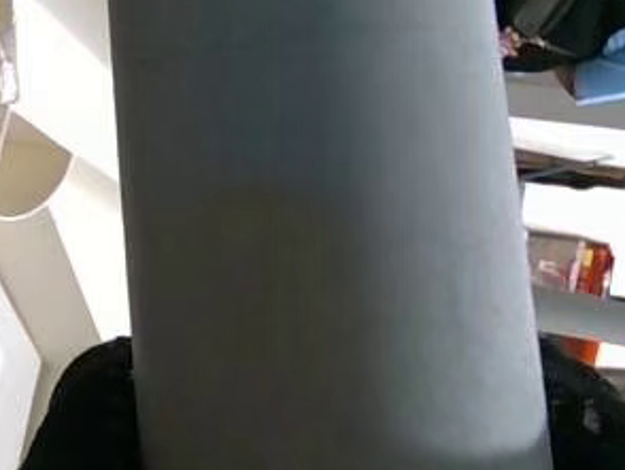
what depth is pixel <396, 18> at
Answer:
0.071 metres
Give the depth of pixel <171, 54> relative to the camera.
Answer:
0.072 metres
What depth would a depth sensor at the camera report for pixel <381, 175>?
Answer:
0.067 metres
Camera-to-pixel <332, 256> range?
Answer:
0.065 metres
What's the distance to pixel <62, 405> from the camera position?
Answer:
0.077 metres
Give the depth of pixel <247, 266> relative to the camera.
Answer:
0.066 metres
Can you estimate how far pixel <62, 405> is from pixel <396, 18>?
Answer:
0.044 metres
